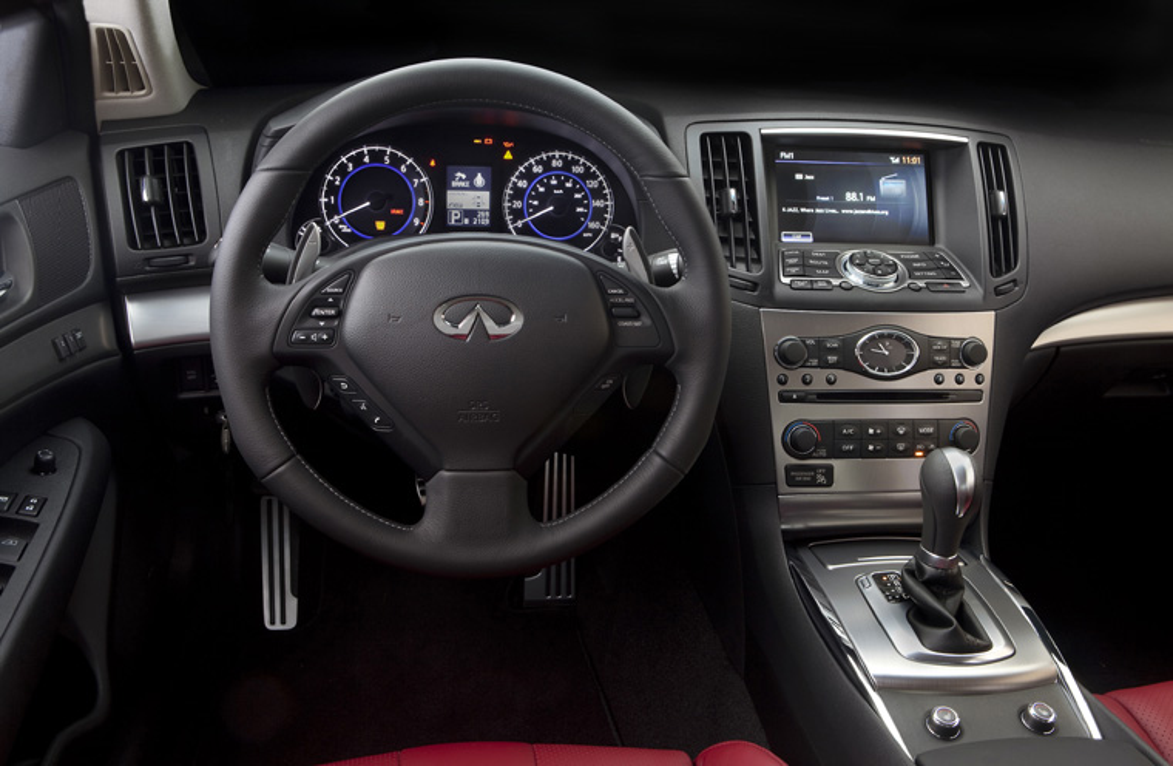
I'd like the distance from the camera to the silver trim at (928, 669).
108.5 cm.

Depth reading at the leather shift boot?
109.5 cm.

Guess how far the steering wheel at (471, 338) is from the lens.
97.0 cm.

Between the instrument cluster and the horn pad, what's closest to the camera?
The horn pad.

